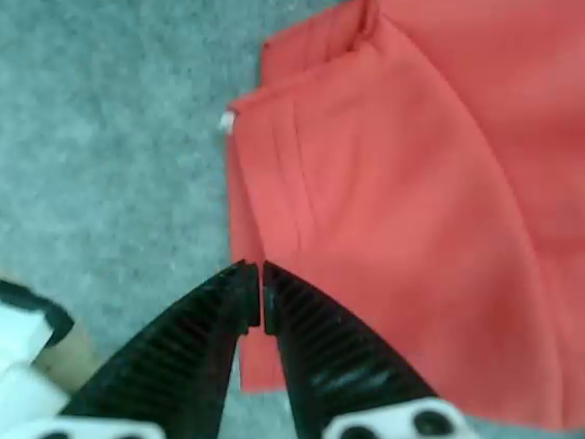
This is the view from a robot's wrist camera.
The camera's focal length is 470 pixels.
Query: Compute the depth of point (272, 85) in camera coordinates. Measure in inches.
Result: I'd estimate 5 inches.
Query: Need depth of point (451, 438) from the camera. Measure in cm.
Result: It's roughly 8 centimeters from the lens.
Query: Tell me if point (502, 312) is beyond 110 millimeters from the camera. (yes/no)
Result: Yes.
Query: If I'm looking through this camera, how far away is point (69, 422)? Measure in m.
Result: That's 0.08 meters.
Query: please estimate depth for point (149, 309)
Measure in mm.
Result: About 163 millimeters.
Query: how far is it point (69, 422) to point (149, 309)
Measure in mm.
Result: My estimate is 88 millimeters.
